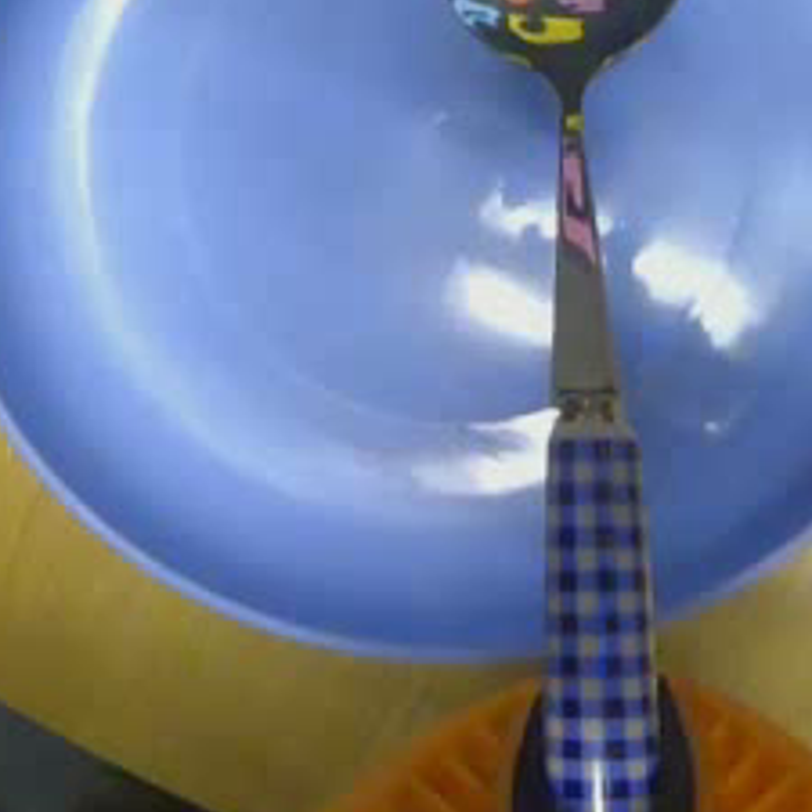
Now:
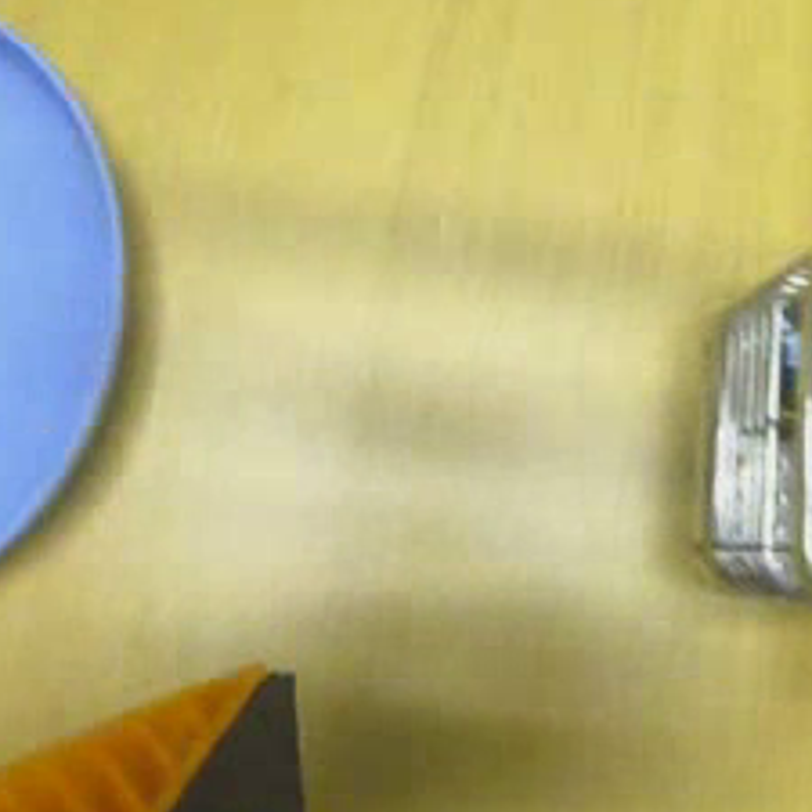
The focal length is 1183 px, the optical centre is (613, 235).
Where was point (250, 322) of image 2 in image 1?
out of view
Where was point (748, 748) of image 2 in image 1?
out of view
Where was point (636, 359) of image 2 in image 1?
out of view
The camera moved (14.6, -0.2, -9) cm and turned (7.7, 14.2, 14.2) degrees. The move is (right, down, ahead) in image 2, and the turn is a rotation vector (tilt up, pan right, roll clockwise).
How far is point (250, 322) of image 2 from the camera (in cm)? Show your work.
Same point in image 1: out of view, so can't triangulate
Depth by eye ≈ 33.3 cm
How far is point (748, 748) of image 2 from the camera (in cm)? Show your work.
Same point in image 1: out of view, so can't triangulate
Depth by eye ≈ 31.9 cm
